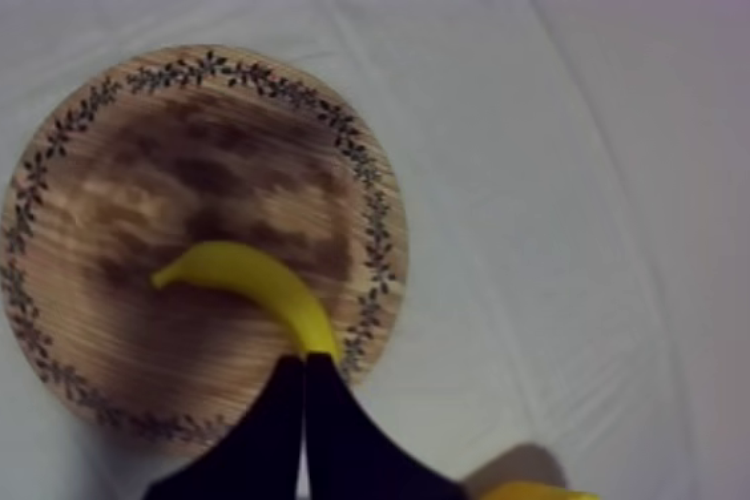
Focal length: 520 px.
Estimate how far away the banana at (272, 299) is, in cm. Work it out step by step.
Real size ~ 11.3 cm
Edges: (181, 255), (331, 328)
Apparent size = sqrt((331 - 181)**2 + (328 - 255)**2) = 167 px
Distance from the camera = focal length * real size / apparent size = 520 * 11.3 / 167 = 35.2 cm
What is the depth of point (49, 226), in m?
0.331
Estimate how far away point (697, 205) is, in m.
0.482
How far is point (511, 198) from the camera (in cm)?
42.2
